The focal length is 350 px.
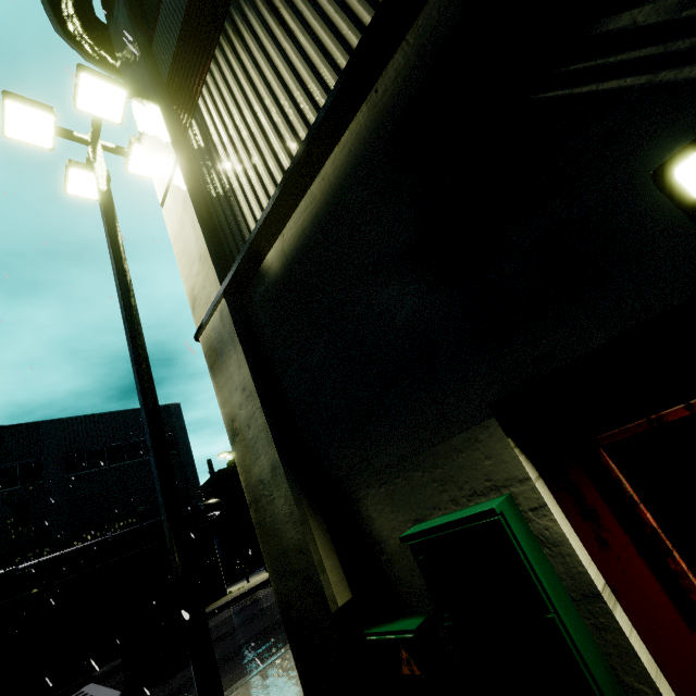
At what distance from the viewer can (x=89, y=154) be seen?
6.39m

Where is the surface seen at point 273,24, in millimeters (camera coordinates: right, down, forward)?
(-777, -3374, 3629)

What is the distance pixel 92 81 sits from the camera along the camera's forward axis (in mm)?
5723

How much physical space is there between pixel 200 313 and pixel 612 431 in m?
4.46

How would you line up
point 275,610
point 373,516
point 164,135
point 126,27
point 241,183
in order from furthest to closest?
point 275,610 > point 126,27 > point 164,135 > point 241,183 > point 373,516

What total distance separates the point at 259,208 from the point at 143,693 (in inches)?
594

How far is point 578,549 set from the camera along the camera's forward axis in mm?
1856

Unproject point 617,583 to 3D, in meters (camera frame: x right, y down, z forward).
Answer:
(1.40, 1.22, 1.81)

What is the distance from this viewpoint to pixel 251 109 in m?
3.98

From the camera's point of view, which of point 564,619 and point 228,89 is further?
point 228,89

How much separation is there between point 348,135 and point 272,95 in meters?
1.42

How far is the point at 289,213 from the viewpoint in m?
3.46

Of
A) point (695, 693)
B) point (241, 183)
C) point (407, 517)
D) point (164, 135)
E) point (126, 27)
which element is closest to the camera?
point (695, 693)

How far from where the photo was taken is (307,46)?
3.26m

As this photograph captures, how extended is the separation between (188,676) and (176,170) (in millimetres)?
13487

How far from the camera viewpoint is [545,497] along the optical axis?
1.95m

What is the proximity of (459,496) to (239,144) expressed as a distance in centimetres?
442

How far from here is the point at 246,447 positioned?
12.7 ft

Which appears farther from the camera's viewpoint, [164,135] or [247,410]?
[164,135]

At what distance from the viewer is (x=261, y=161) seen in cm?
387

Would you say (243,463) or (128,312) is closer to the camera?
(243,463)

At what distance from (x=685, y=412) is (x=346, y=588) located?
2797 millimetres

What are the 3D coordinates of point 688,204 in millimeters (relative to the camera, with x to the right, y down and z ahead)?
(1399, -587, 1428)
